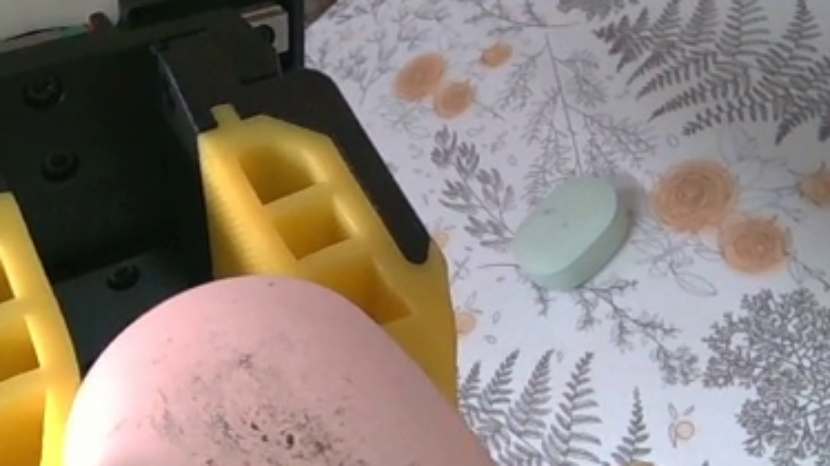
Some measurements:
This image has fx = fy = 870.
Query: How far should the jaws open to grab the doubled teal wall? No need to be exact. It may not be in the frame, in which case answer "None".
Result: None
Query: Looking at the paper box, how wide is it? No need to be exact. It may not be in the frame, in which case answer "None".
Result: None
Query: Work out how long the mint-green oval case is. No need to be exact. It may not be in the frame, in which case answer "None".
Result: I'd guess 0.06 meters.
